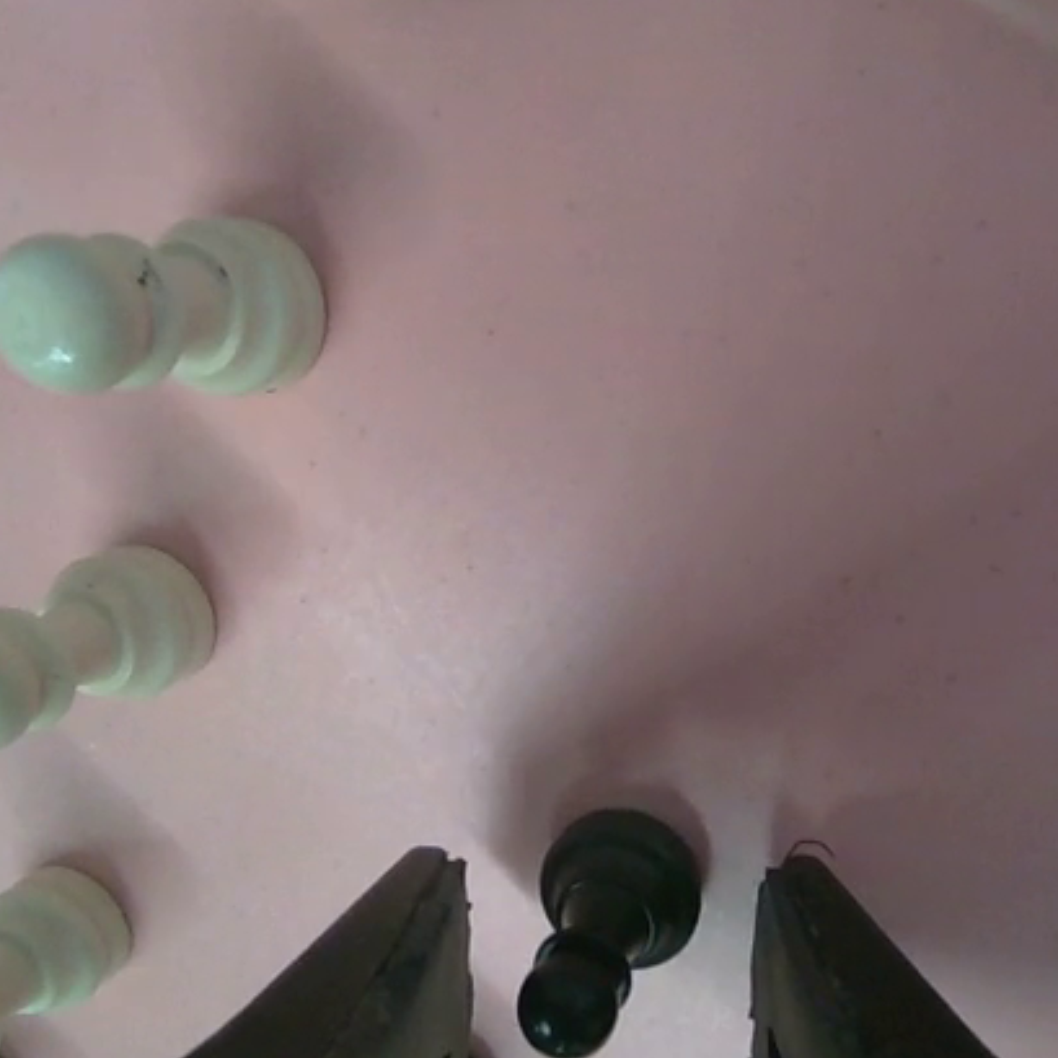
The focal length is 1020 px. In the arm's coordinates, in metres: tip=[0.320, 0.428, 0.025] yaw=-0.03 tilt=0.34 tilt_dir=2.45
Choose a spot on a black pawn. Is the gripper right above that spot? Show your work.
Black pawn: pixel (622, 875)
Where the gripper would land: (620, 908)
Gap right in the image ≈ 0.001 m
Gap up in the image ≈ 0.004 m
Image right, in the arm's axes = (cos(yaw), sin(yaw)) = (cos(-0.03), sin(-0.03)) = (1.000, -0.030)
Image up, in the arm's axes = (-sin(yaw), cos(yaw)) = (0.030, 1.000)
Move = gap right × image right + gap up × image up = 0.001 × (1.000, -0.030) + 0.004 × (0.030, 1.000) = (0.001, 0.004) m
Target = tip + move = (0.320, 0.428) + (0.001, 0.004) = (0.321, 0.432) m
Length of the move = √(0.001² + 0.004²) = 0.004 m
Lined up (within 0.02 m)? 0.004 < 0.02, so yes
